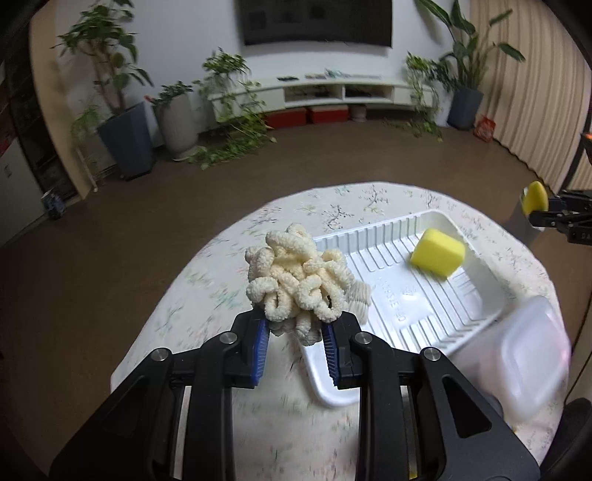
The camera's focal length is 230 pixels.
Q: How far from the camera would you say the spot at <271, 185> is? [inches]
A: It's about 47.4 in away.
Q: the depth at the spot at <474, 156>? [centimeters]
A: I'd say 146.6 cm.
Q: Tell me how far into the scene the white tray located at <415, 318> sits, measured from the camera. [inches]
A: 9.2 in or so.
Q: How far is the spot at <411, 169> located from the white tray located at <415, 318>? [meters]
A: My estimate is 1.317 m.
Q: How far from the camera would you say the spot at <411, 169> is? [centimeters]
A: The spot at <411, 169> sits about 127.6 cm away.
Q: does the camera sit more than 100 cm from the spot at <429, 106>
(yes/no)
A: yes
